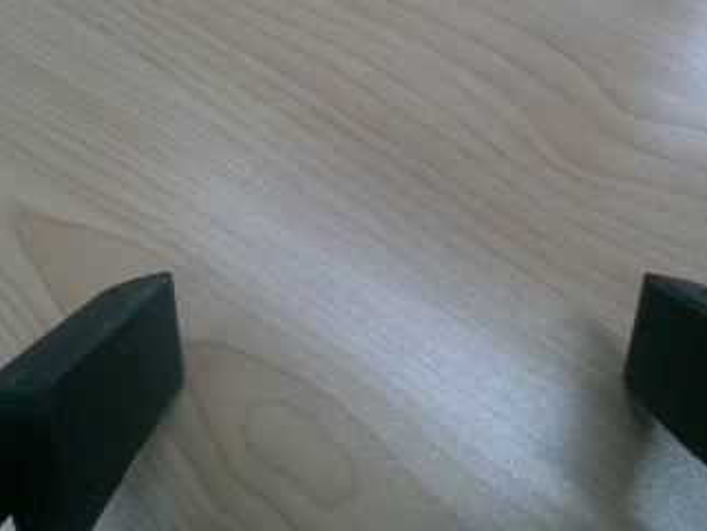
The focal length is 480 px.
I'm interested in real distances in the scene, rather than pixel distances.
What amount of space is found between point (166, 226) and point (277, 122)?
0.04 metres

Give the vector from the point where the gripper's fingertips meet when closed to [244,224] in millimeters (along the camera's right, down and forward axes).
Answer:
(-36, -16, 3)

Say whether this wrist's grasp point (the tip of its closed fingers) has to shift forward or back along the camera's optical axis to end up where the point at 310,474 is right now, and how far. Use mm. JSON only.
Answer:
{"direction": "back", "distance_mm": 22}

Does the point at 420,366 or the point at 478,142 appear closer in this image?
the point at 420,366

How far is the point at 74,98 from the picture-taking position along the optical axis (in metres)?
0.14

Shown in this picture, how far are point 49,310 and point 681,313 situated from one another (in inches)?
4.83

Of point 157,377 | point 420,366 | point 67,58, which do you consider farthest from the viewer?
point 67,58

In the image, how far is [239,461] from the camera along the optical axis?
9.2cm

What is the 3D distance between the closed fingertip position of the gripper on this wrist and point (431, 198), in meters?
0.03

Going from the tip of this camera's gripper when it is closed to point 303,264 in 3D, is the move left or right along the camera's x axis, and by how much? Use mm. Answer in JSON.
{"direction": "left", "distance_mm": 22}

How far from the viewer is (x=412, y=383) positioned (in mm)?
98

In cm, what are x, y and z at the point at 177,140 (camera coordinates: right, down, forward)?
(-4.7, -3.3, 12.8)

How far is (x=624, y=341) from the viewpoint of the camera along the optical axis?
10.1 cm

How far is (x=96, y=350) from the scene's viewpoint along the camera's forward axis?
0.208ft

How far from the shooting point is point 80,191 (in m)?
0.12

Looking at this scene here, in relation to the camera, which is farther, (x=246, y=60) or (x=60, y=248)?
(x=246, y=60)

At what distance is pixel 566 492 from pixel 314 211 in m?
0.08

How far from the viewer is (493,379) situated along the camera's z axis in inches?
3.85

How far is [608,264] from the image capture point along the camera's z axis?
0.11 meters

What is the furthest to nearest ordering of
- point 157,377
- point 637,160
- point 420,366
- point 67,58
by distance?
point 67,58, point 637,160, point 420,366, point 157,377

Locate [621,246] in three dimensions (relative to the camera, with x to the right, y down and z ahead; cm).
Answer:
(6.3, -0.4, 11.1)

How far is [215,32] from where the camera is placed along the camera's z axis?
5.79 inches

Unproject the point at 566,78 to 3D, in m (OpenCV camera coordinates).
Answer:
(0.061, -0.053, 0.136)

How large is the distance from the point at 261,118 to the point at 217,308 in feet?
0.18

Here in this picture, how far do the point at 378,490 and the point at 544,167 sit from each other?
0.09m

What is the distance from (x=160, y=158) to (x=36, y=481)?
0.287 feet

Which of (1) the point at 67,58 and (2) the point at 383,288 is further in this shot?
(1) the point at 67,58
